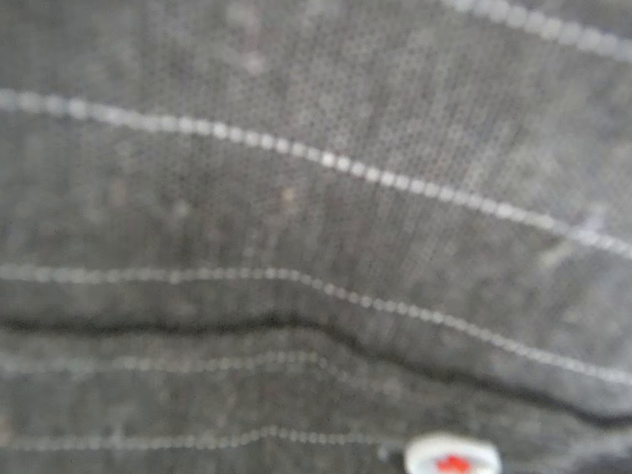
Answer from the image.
Operator: Sideways move to line up with the white button @ column 448, row 461, please.
Robot: That's 2.5 centimeters to the right.
